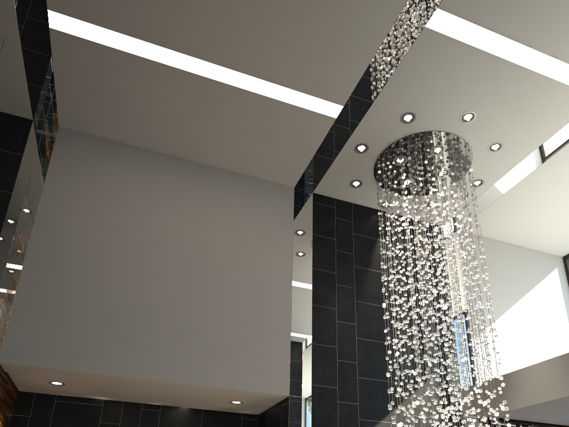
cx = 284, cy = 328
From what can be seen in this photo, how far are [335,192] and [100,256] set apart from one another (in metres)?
3.50

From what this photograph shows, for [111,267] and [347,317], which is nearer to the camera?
[111,267]

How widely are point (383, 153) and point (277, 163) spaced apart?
1435mm

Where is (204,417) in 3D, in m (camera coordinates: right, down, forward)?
(-1.13, 1.25, 6.78)

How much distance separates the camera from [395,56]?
5.05 meters

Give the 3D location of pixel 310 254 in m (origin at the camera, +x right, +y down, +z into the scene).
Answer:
(0.37, -1.05, 6.78)

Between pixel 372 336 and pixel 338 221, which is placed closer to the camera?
pixel 372 336

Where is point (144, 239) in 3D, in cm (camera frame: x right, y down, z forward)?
(-175, -111, 597)

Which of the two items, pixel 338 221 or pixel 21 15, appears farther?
pixel 338 221

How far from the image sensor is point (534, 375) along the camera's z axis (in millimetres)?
6078

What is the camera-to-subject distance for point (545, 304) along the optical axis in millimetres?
8126

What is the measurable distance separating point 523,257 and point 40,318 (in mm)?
7573

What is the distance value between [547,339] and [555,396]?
2.44 meters

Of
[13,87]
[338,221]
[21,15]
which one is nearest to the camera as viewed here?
[21,15]

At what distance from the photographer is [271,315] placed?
6.23 m

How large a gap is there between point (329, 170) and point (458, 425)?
13.1 ft

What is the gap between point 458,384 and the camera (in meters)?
4.81

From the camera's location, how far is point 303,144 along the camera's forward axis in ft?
20.5

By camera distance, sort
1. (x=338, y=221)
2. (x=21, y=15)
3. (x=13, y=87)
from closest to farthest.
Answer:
(x=21, y=15) < (x=13, y=87) < (x=338, y=221)

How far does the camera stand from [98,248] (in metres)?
5.72

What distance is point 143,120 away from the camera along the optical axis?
596 centimetres

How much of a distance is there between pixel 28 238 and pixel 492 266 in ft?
22.6

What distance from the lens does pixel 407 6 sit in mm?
4553
